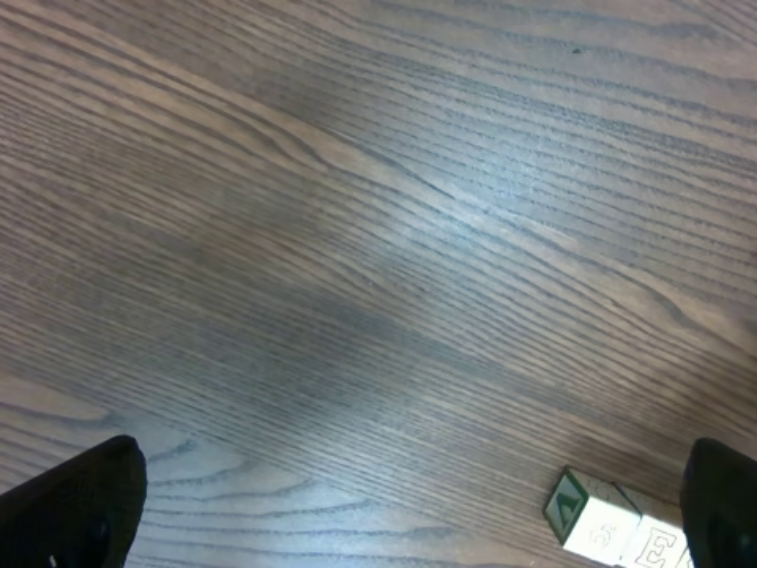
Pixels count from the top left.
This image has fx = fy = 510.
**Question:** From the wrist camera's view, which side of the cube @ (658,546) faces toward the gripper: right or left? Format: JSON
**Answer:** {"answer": "left"}

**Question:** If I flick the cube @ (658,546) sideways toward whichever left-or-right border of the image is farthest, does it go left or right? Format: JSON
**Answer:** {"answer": "left"}

